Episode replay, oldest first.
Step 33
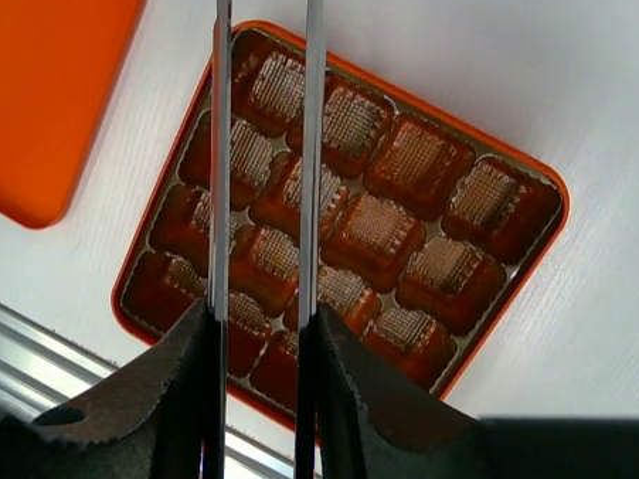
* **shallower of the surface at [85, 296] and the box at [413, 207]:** The box at [413, 207].
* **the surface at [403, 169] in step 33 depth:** 31 cm.
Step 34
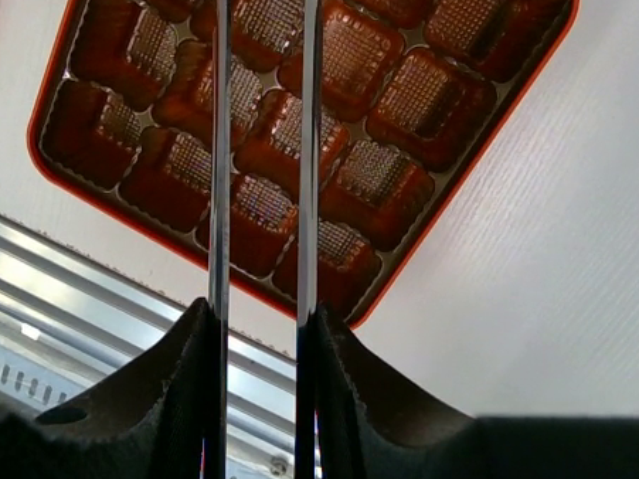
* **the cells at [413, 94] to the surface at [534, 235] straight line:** 10 cm.
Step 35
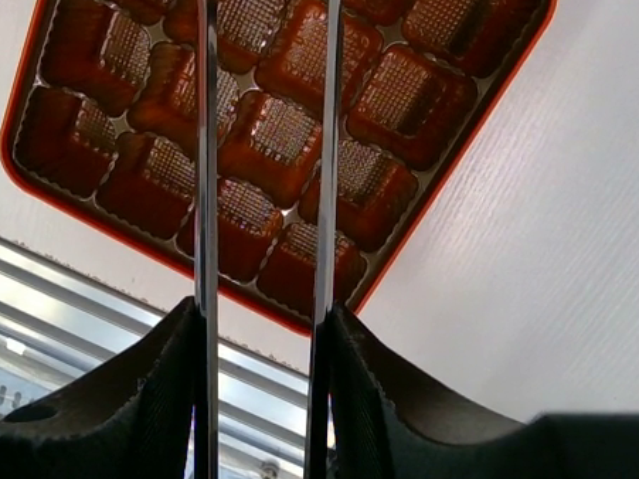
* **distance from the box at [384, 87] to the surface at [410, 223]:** 7 cm.
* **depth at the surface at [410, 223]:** 24 cm.
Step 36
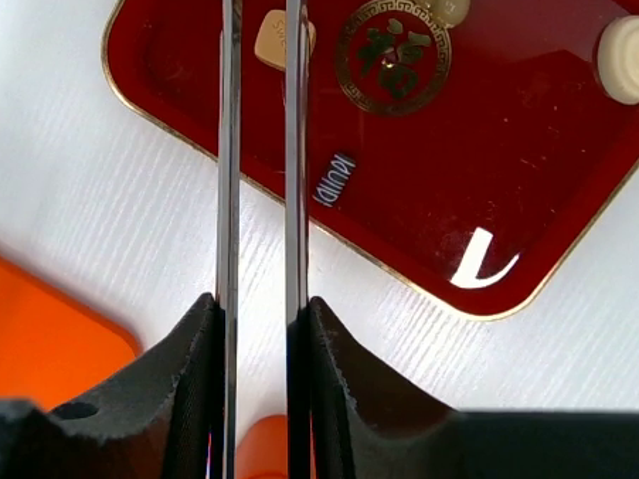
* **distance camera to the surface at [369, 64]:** 27 cm.
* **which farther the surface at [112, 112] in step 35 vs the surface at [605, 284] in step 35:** The surface at [605, 284] in step 35.
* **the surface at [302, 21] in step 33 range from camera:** 31 cm.
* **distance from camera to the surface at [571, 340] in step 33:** 32 cm.
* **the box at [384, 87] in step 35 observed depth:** 27 cm.
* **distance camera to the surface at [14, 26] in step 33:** 33 cm.
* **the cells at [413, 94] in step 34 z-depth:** 27 cm.
